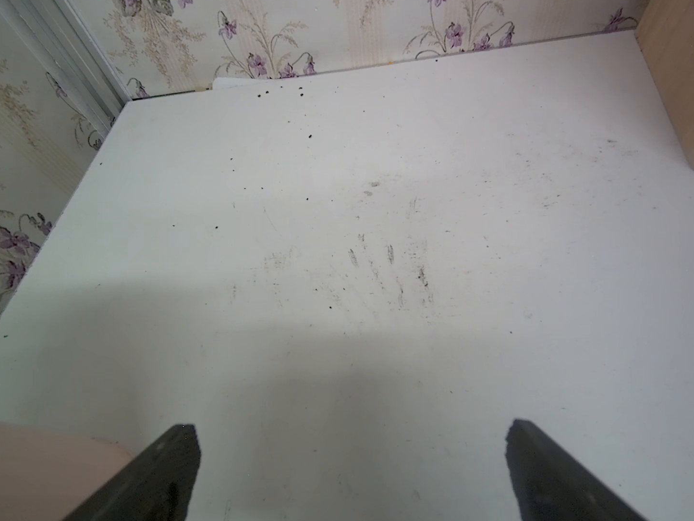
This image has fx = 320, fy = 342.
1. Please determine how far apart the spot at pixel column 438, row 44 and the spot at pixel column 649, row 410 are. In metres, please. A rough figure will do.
0.38 metres.
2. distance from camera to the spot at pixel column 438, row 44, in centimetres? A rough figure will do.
38 centimetres.
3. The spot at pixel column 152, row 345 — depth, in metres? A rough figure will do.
0.20 metres.
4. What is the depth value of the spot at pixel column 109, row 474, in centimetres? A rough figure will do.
16 centimetres.
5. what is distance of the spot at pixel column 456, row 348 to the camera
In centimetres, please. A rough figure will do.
18 centimetres.
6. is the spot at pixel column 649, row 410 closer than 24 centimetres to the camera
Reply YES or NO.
YES.
